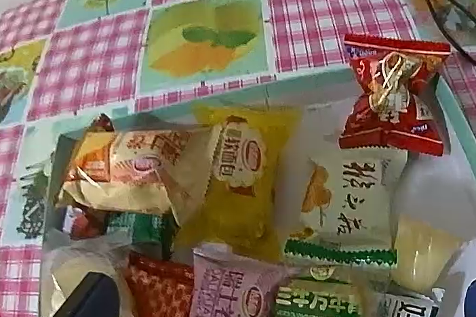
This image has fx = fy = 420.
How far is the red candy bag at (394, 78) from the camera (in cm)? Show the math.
Actual size ~ 7.1 cm
Endpoints: (390, 146), (397, 40)
Size in the image = sqrt((397 - 390)**2 + (146 - 40)**2) = 106 px
Distance = focal length * actual size / size in the image = 420 * 7.1 / 106 = 28.1 cm
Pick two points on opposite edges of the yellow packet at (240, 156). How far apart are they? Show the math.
Actual size ~ 8.4 cm
Endpoints: (228, 244), (247, 107)
Size in the image = sqrt((247 - 228)**2 + (244 - 107)**2) = 138 px
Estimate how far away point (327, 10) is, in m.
0.362
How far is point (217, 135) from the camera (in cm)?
24.2
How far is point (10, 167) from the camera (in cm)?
31.9
